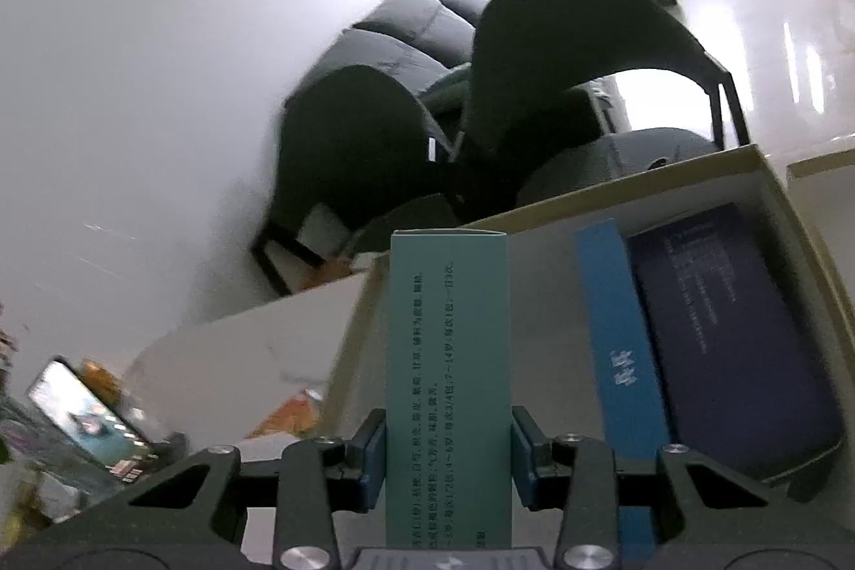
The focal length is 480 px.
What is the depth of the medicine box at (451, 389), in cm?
12.3
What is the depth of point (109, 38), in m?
0.754
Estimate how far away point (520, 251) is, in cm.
28.6
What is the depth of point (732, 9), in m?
1.994
